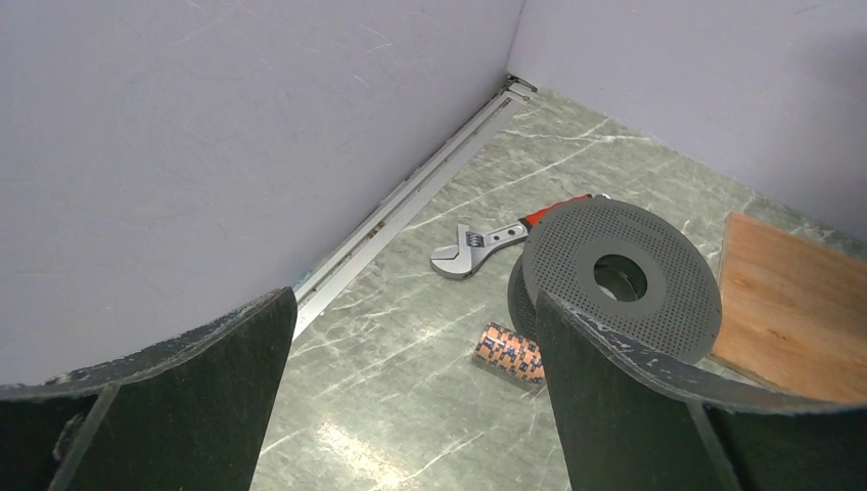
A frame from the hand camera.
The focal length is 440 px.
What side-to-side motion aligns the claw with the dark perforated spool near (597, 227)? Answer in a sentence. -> The lateral offset of the dark perforated spool near (597, 227) from the gripper fingertips is 17.9 cm to the right.
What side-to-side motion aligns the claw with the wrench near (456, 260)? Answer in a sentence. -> The arm's lateral step to align the jaws with the wrench near (456, 260) is 3.1 cm to the right.
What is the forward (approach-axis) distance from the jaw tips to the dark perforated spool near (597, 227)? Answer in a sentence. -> Along the tool axis, the dark perforated spool near (597, 227) sits beyond the tool tip by 23.4 cm.
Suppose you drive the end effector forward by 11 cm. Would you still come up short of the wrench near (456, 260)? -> Yes.
